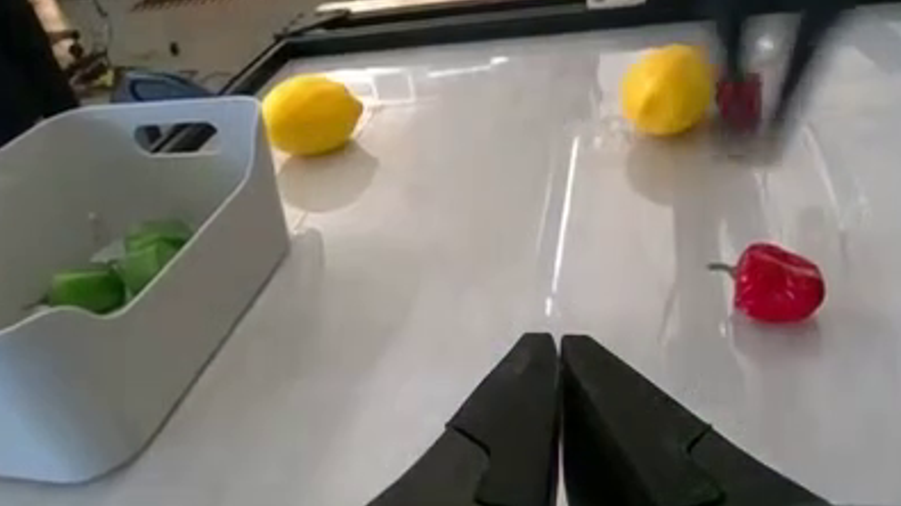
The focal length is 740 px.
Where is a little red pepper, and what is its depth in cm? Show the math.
Location: (776, 279)
Edges: (733, 304), (813, 264)
Size in pixels = sqrt((813 - 733)**2 + (304 - 264)**2) = 89 px
Actual size ~ 3.4 cm
Distance = focal length * actual size / size in pixels = 740 * 3.4 / 89 = 28.3 cm
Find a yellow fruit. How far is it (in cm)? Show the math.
Location: (311, 108)
Edges: (312, 76), (312, 153)
Size in pixels = 153 - 76 = 77 px
Actual size ~ 5.1 cm
Distance = focal length * actual size / size in pixels = 740 * 5.1 / 77 = 49.0 cm
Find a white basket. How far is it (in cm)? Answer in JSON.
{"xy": [5, 388], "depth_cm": 24.9}
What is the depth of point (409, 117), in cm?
52.9
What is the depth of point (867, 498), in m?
0.230
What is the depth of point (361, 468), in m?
0.271
